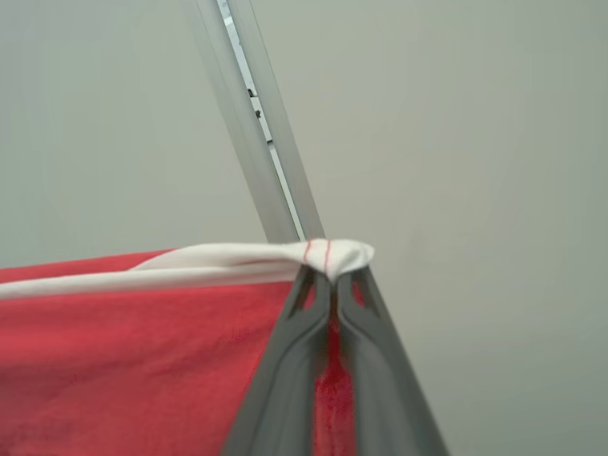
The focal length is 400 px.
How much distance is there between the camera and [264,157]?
482 millimetres

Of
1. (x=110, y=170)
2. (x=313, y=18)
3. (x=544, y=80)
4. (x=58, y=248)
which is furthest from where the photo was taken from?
(x=58, y=248)

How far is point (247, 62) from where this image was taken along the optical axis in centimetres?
45.8

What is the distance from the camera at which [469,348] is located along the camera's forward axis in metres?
0.481

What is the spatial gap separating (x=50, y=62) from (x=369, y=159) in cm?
44.1

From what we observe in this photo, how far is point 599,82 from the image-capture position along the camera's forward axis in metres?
0.368

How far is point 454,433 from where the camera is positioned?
1.700 feet

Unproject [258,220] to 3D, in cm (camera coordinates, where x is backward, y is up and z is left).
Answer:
(-50.4, 0.9, 5.7)

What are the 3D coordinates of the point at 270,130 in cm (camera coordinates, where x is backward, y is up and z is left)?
(-47.2, 11.6, 3.9)

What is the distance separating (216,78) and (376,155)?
0.683 feet

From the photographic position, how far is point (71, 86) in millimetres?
530

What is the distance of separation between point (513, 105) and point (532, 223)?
0.129m

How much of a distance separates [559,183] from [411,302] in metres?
0.212

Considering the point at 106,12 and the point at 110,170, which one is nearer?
the point at 106,12

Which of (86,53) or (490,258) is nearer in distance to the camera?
(490,258)

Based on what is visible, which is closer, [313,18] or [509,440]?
[313,18]

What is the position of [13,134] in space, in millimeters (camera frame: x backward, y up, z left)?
(-580, 136, 420)

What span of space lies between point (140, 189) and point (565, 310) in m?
0.547

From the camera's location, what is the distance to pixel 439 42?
0.397m

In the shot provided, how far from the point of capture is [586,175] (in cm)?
39.4

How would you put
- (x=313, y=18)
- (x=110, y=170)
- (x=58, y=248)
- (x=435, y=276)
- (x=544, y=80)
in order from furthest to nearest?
(x=58, y=248) > (x=110, y=170) > (x=435, y=276) > (x=313, y=18) > (x=544, y=80)

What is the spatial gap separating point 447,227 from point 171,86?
374 mm

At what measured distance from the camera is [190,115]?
1.620 feet
